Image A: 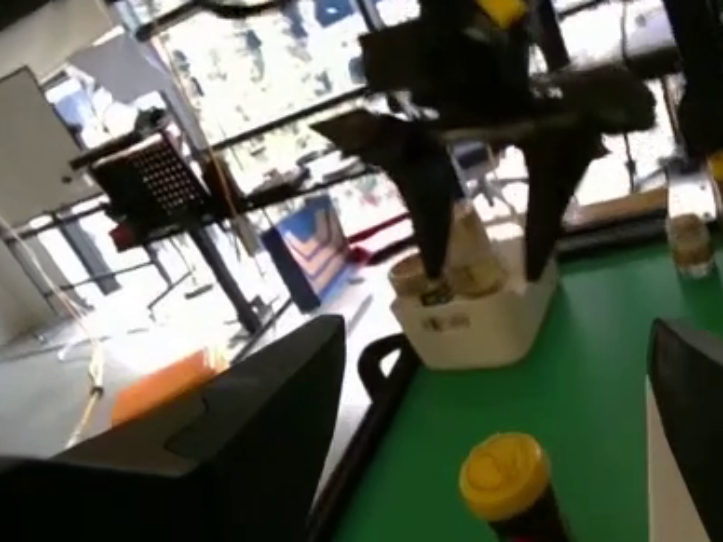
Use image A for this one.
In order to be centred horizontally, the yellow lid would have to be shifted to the left.
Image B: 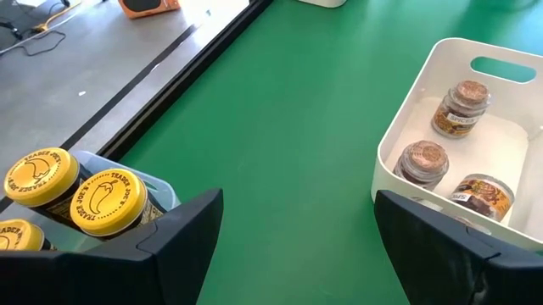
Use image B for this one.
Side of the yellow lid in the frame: left.
